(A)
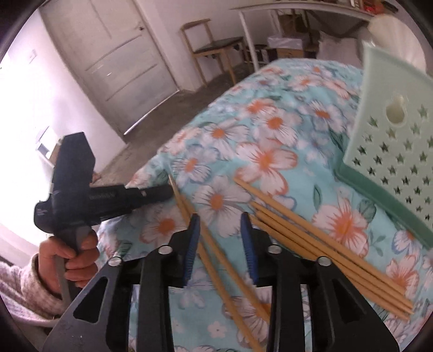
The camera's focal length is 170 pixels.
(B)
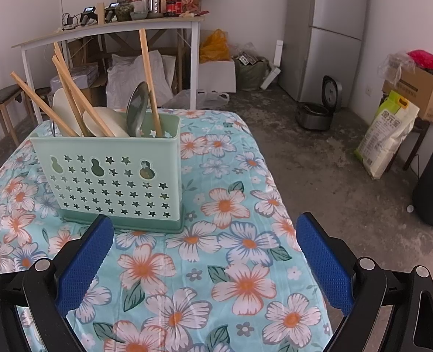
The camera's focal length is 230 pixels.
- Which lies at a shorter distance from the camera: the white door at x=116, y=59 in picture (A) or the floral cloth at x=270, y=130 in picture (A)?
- The floral cloth.
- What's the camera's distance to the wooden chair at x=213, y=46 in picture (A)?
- 114.3 cm.
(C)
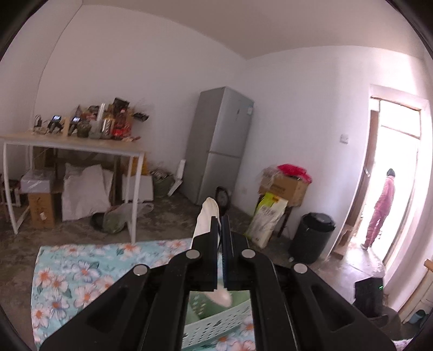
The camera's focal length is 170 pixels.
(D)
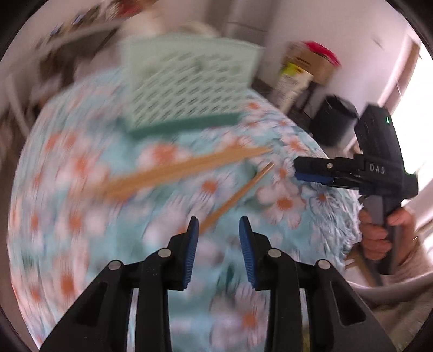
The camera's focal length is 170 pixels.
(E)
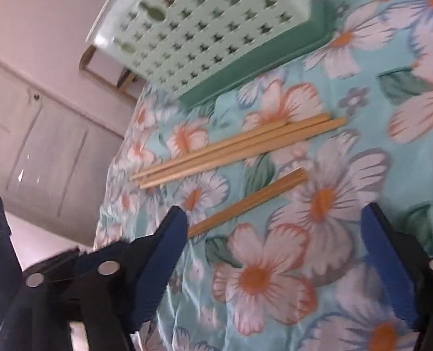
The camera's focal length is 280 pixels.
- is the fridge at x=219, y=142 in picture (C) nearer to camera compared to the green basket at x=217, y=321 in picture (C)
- No.
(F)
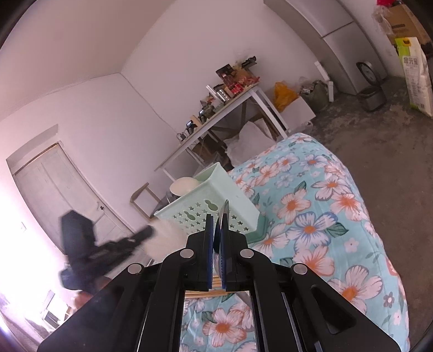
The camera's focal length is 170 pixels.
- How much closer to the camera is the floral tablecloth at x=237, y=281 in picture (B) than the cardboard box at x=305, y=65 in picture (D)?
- 87.1 cm.
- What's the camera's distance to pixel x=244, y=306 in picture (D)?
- 12.0 cm.
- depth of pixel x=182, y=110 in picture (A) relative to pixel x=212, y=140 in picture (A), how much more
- 113.8 cm.
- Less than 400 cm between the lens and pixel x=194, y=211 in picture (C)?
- Yes.
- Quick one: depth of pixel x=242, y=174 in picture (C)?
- 248.8 cm.
